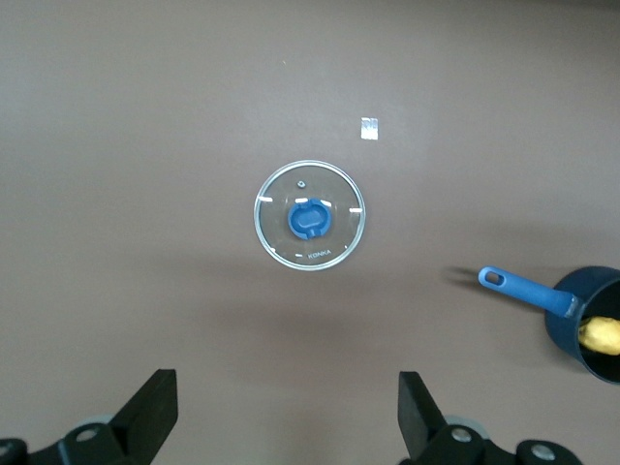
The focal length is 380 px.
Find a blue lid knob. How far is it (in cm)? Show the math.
Pixel: (311, 215)
Opposite edges: (288, 225), (330, 213)
Size in pixels = sqrt((330 - 288)**2 + (225 - 213)**2) = 44 px
True size ~ 6.2 cm
Distance from the camera = focal length * true size / size in pixels = 380 * 6.2 / 44 = 53.5 cm
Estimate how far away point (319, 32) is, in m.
0.549
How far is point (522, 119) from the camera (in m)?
0.574
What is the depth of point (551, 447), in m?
0.095
